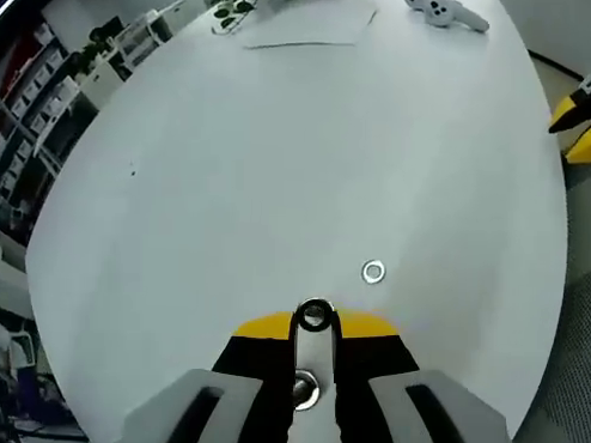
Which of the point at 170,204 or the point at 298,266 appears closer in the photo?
the point at 298,266

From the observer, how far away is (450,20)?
28.5 cm

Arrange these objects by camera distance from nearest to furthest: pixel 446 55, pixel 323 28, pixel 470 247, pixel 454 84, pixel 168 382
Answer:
pixel 470 247 < pixel 168 382 < pixel 454 84 < pixel 446 55 < pixel 323 28

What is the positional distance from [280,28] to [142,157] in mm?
404

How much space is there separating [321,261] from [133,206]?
29.9 centimetres

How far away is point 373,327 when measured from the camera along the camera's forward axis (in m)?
0.087

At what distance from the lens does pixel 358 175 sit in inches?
9.39

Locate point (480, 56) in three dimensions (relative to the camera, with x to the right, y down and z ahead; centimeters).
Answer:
(29.3, -25.6, 25.4)

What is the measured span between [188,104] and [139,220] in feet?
0.764

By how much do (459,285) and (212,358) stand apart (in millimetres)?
229

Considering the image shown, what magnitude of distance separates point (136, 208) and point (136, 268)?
0.097 meters

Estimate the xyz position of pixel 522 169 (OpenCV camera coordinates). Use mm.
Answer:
(237, -49, 180)

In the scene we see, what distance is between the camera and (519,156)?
0.608 ft

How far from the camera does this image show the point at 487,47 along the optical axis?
0.849ft

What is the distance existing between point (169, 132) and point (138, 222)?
0.169m

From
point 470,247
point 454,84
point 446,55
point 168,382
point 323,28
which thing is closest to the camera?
point 470,247

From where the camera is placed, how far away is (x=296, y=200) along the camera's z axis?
0.248m

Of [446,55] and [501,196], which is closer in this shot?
[501,196]

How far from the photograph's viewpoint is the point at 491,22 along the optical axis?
28.7cm

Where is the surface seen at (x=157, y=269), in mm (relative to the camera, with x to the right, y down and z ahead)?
(-166, 61, 267)

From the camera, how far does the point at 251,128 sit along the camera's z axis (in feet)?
1.025

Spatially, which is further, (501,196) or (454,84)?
(454,84)

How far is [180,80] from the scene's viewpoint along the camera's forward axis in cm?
47.0
